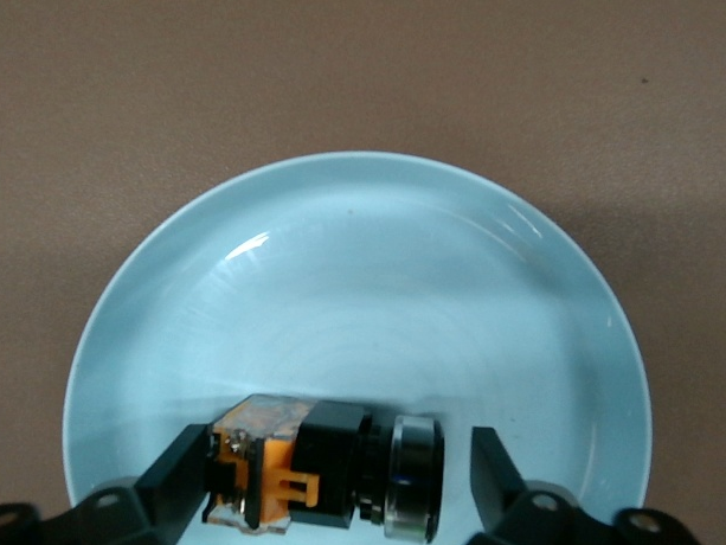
How much distance lies between pixel <2, 257> and pixel <344, 326>, point to point (centimeters)? Answer: 11.9 cm.
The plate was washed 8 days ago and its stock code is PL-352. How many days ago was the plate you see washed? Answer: 8 days ago
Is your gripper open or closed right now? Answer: My gripper is open.
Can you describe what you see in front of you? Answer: A glossy light blue plate sits on a plain brown surface. An electrical part with a clear and orange body, a black middle and a silver ring lies near the bottom of the view, between two black gripper fingers.
what depth is the blue plate @ <342, 250> at
(in centimeters) Answer: 15.3 cm.
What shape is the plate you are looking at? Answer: The plate is round.
Next, the distance between the orange switch @ <323, 472> and the blue plate @ <342, 250>. (in centimeters) Answer: 6.8 cm.
